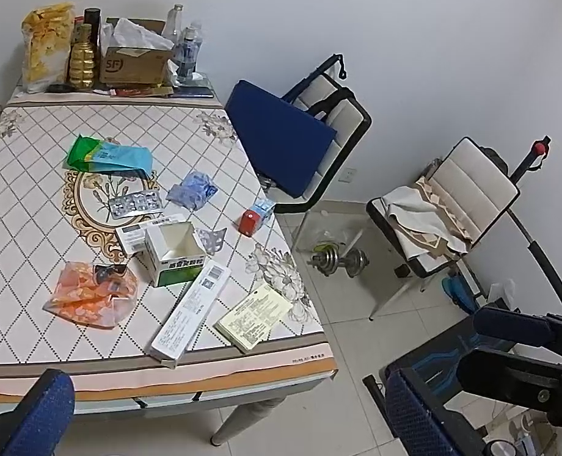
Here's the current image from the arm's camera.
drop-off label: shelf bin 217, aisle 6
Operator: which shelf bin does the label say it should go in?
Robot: it should go in shelf bin 217.
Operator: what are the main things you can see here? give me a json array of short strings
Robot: ["table with patterned cover", "long white box", "open green and white box", "folded pale yellow leaflet", "orange plastic wrapper", "blue crumpled wrapper", "blister pack", "green and blue packet", "cardboard box", "bottles", "two chairs", "dark blue flat panel", "dumbbell"]
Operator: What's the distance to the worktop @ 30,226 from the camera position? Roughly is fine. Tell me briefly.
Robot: In this image, the depth of the worktop @ 30,226 is roughly 61 centimetres.
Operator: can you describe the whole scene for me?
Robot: it's a room with a table under a patterned cover, scattered with small boxes, wrappers and a blister pack, with bottles and a cardboard box at the far end. two pale padded chairs stand by the wall to the right, and there's a dumbbell on the tiled floor. dark gripper parts poke in at the bottom and right edges.
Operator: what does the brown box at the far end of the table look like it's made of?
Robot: cardboard
